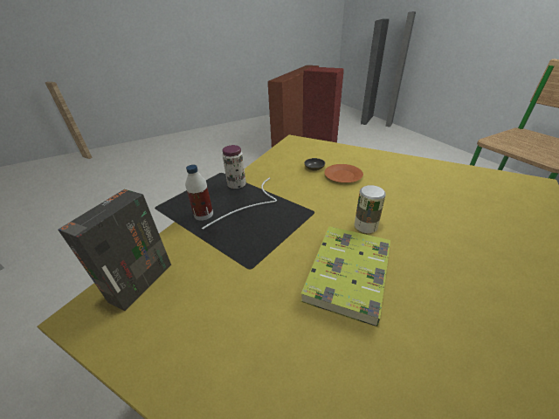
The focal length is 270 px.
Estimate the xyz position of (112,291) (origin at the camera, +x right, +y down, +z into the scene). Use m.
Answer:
(-0.338, 0.165, 0.552)

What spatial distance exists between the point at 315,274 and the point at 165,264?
0.369 meters

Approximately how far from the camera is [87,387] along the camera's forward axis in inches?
41.22

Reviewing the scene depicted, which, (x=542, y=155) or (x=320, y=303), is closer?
(x=320, y=303)

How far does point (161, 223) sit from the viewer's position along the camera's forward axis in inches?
72.62

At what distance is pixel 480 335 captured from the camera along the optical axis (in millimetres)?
523

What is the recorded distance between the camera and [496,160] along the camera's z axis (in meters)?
2.321

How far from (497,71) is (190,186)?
258.3cm

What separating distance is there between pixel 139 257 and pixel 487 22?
2.867 metres

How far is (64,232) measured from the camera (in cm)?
47.9

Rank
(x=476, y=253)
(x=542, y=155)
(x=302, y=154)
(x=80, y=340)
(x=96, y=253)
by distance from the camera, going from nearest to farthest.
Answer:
(x=96, y=253) → (x=80, y=340) → (x=476, y=253) → (x=302, y=154) → (x=542, y=155)

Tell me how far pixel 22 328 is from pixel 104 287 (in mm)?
1143

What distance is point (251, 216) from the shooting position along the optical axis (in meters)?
0.844

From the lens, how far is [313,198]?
91.4 centimetres

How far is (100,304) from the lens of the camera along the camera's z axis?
61.2 cm

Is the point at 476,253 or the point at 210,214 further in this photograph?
the point at 210,214

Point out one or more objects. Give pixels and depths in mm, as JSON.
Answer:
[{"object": "box", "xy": [119, 247], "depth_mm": 544}, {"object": "jar", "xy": [234, 167], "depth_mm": 920}, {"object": "bottle", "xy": [198, 194], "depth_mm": 785}, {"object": "can", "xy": [369, 209], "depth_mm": 712}]

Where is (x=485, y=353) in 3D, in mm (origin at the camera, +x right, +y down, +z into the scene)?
(373, 262, 495)
